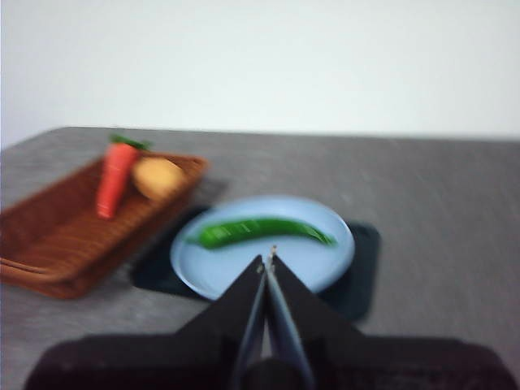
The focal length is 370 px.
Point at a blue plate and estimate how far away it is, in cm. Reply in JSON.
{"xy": [208, 270], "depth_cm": 41.2}
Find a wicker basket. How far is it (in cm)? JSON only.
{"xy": [58, 249], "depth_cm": 47.0}
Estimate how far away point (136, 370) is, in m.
0.05
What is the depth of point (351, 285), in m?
0.37
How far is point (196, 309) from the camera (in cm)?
37.1
